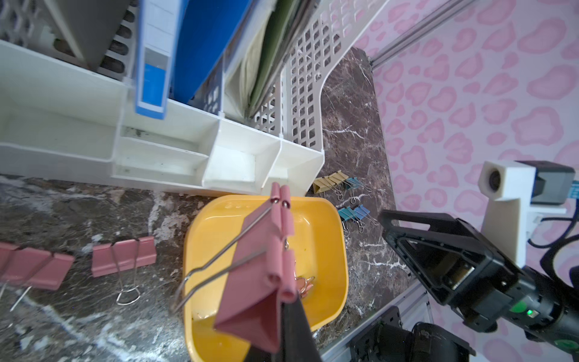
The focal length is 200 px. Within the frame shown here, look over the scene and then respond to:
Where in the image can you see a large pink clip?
(266, 266)

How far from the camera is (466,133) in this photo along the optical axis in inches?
23.01

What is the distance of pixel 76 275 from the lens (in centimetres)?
19.0

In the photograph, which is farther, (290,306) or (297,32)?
(297,32)

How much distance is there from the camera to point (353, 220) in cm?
47.1

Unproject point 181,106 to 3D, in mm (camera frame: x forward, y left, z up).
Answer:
(190, 95, 65)

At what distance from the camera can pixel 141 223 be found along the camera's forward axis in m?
0.228

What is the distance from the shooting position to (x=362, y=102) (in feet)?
2.016

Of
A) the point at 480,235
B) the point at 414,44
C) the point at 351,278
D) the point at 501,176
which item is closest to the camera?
the point at 501,176

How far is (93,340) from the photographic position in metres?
0.188

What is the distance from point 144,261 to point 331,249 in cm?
26.3

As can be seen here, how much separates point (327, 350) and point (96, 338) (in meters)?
0.334

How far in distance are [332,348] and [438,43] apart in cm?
83.9

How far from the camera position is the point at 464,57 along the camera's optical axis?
590mm

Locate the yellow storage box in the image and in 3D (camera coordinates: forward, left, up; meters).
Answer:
(213, 238), at (0.267, 0.091, -0.072)

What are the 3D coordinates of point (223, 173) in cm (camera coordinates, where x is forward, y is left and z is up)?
(26.9, 7.9, 0.9)

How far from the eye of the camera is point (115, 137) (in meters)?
0.155

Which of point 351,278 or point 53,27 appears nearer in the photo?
point 53,27

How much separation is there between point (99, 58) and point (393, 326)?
0.645 meters
